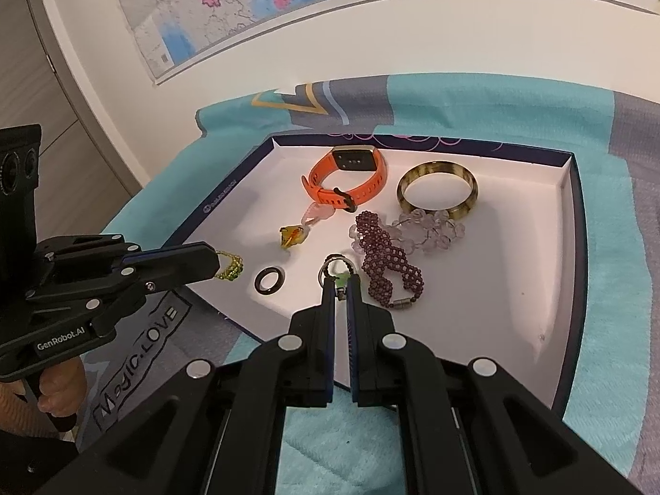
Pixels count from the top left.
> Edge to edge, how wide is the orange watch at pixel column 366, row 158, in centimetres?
About 6.6cm across.
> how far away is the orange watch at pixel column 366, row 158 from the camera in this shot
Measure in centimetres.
I'd say 24.9cm.
